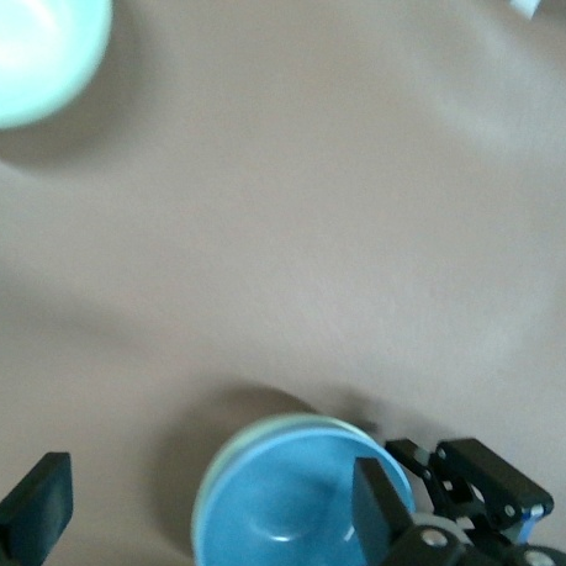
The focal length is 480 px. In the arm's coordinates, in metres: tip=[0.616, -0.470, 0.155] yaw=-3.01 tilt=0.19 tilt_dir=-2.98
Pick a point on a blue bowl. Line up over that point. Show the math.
Blue bowl: at (273, 530)
Going straight down, the gripper lands at: (182, 375)
Offset right in the image ~ 0.055 m
Offset up in the image ~ -0.103 m
Image right, in the arm's axes = (cos(yaw), sin(yaw)) = (cos(-3.01), sin(-3.01)) = (-0.991, -0.131)
Image up, in the arm's axes = (-sin(yaw), cos(yaw)) = (0.131, -0.991)
Move = offset right * image right + offset up * image up = 0.055 * (-0.991, -0.131) + (-0.103) * (0.131, -0.991) = (-0.068, 0.095) m
Goal = tip + move = (0.616, -0.470) + (-0.068, 0.095) = (0.548, -0.375) m
Distance to move = sqrt((-0.068)**2 + 0.095**2) = 0.117 m
Lined up before moving (within 0.02 m)? 0.117 >= 0.02, so no
